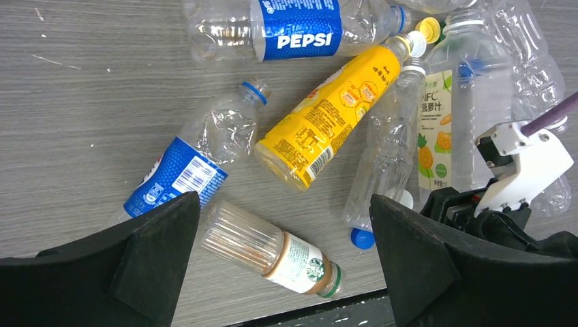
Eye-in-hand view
The yellow bottle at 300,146 vs. the blue cap at 362,236: which is farther from the gripper fingertips?
Answer: the blue cap
Say right or left: where are the gripper jaws relative to the white cap at 418,39 in the photo?
Answer: left
Which way does the yellow bottle have to go in the picture to reach the white cap at 418,39? Up or down?
Answer: up
